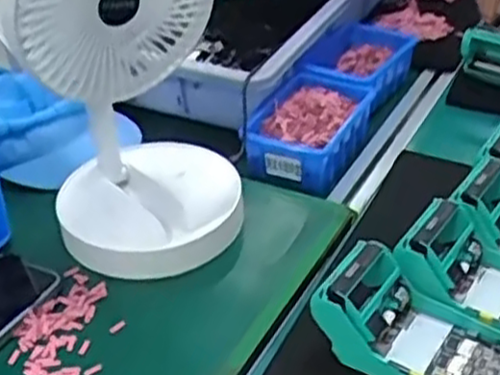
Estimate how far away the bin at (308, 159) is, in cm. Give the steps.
Edge pixels: (323, 74), (290, 186)
Real size ≈ 12.0 cm
Size in the image = √((323 − 290)² + (186 − 74)²) = 117 px
Focal length ≈ 740 px
Depth = focal length × real size / size in the image = 740 × 12.0 / 117 = 75.9 cm
